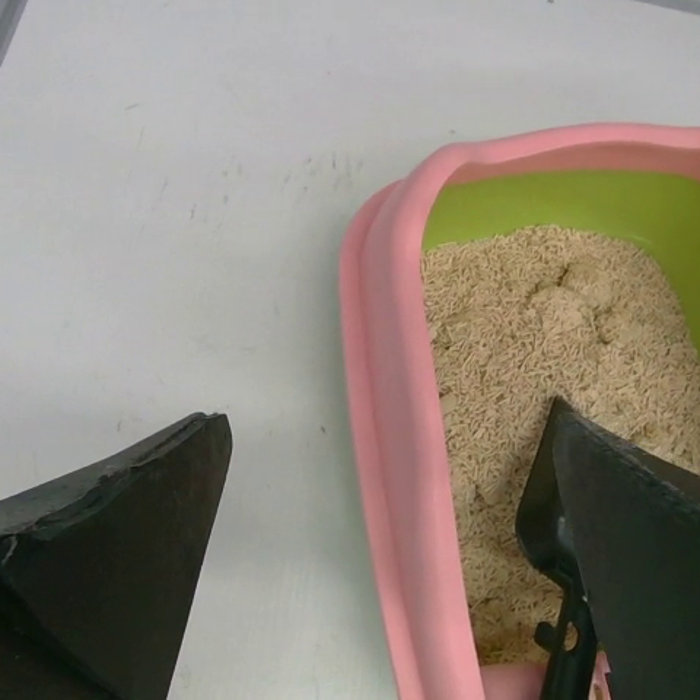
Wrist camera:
The scoop at (562,576) is located 19.1 centimeters from the end effector's fingertips.
